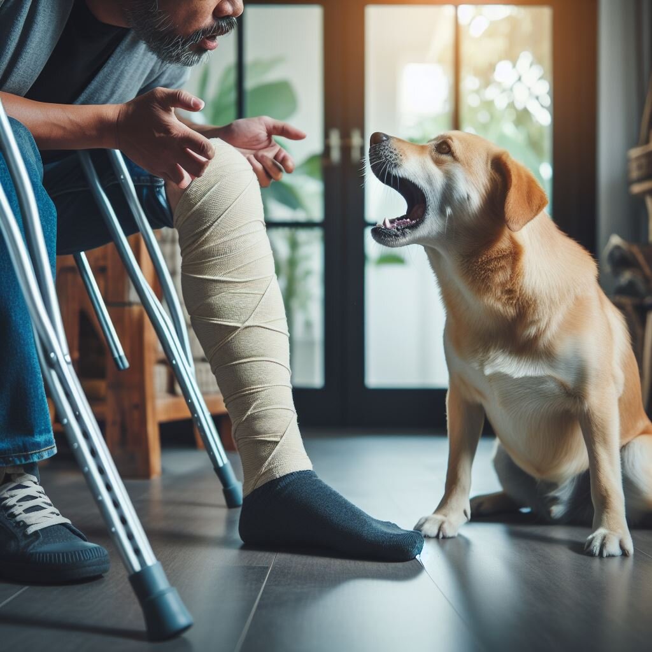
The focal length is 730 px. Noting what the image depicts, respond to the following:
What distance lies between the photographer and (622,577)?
3.10 feet

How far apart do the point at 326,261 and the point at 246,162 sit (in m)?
1.93

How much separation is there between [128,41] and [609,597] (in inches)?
46.7

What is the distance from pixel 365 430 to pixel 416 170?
5.99 ft

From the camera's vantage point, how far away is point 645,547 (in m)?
1.12

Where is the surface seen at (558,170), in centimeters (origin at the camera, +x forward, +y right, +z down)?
(310, 99, -66)

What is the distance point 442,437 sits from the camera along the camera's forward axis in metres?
2.78

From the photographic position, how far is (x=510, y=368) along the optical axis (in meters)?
1.18

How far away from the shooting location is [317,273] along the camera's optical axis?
3143 millimetres

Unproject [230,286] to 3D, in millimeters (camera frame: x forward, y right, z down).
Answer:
(1095, -144, -59)

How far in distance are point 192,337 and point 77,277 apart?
50 cm

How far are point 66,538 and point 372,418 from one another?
7.45 ft

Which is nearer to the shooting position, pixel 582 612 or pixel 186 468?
pixel 582 612

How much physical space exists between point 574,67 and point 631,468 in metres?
2.33

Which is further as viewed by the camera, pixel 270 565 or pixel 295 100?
pixel 295 100

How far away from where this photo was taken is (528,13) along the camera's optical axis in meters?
3.09

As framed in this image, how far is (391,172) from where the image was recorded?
1.33 meters

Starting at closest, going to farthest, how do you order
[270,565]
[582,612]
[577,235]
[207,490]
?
[582,612]
[270,565]
[207,490]
[577,235]

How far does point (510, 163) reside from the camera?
1.26 metres

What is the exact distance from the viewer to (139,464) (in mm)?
1844

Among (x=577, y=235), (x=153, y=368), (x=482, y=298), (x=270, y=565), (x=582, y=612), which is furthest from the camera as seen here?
(x=577, y=235)

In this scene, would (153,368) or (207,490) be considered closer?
(207,490)

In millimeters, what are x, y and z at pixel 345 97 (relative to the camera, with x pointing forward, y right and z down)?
(3129, 84, -984)
